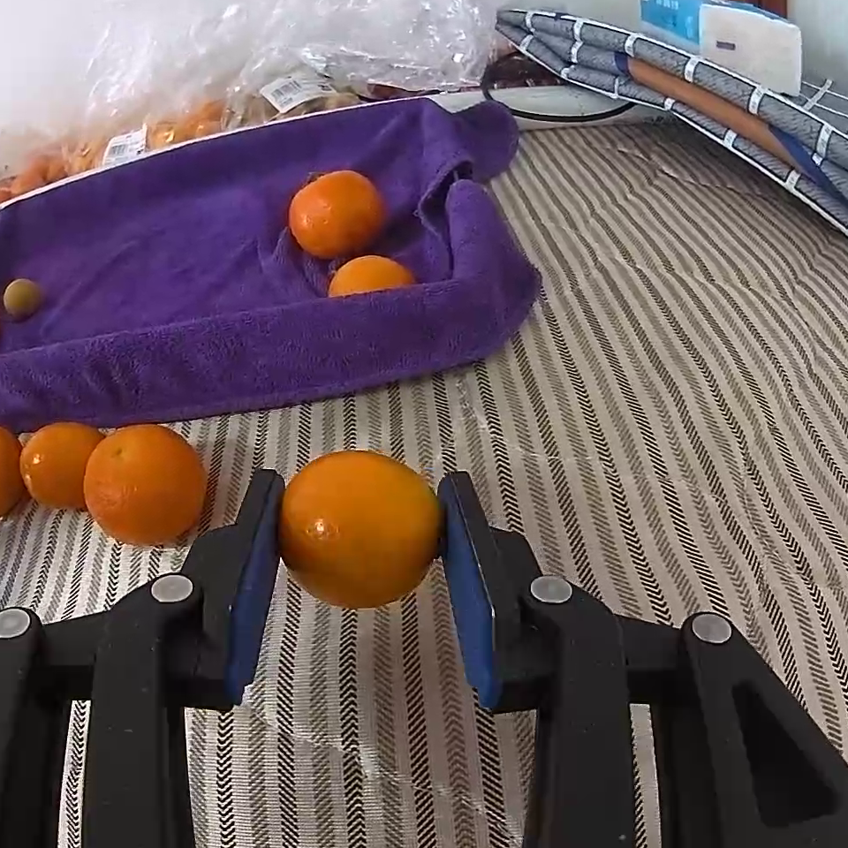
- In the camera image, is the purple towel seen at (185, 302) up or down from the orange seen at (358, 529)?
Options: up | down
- up
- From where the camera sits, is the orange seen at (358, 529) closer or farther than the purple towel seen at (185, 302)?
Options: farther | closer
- closer
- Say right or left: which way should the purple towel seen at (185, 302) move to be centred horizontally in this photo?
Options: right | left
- right
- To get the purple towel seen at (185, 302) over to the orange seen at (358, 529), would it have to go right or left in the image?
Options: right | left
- right
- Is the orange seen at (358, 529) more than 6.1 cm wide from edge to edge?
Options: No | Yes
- No
